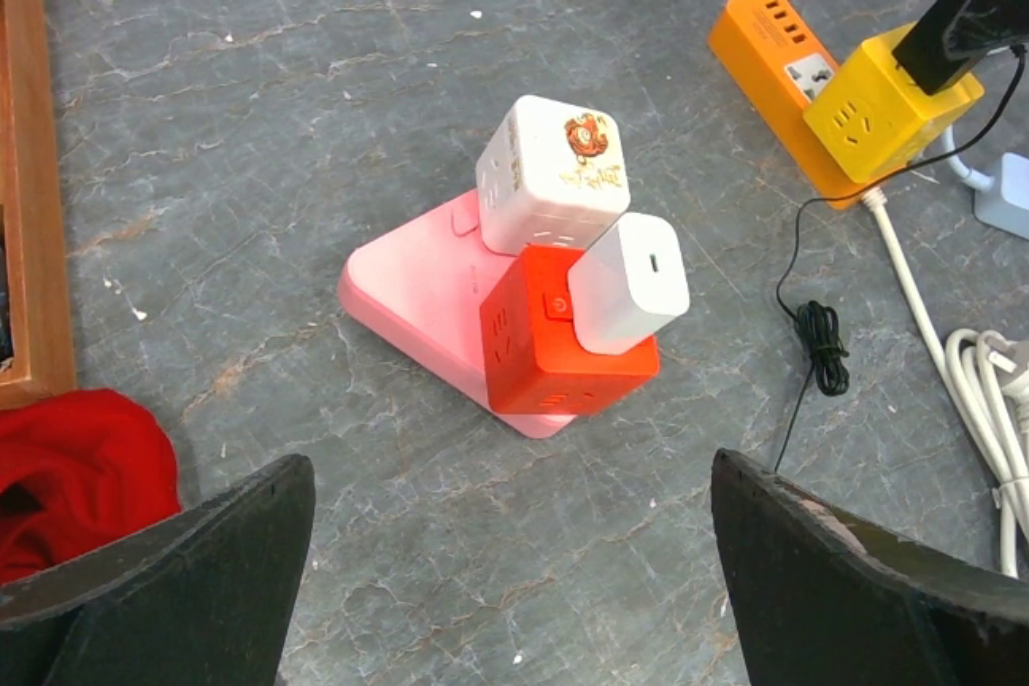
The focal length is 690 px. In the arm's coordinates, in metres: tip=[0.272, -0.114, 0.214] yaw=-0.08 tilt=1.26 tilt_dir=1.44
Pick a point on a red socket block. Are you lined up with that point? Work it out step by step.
Red socket block: at (548, 377)
Spot straight below the gripper: (444, 571)
Gap right in the picture ≈ 0.034 m
Gap up in the picture ≈ 0.068 m
Picture right, in the arm's axes = (cos(yaw), sin(yaw)) = (cos(-0.08), sin(-0.08)) = (0.997, -0.080)
Picture up, in the arm's axes = (-sin(yaw), cos(yaw)) = (0.080, 0.997)
Move = gap right * picture right + gap up * picture up = 0.034 * (0.997, -0.080) + 0.068 * (0.080, 0.997) = (0.039, 0.065) m
Target = tip + move = (0.272, -0.114) + (0.039, 0.065) = (0.311, -0.049) m
Distance to move = sqrt(0.039^2 + 0.065^2) = 0.076 m
Lined up (within 0.02 m)? 0.076 >= 0.02, so no
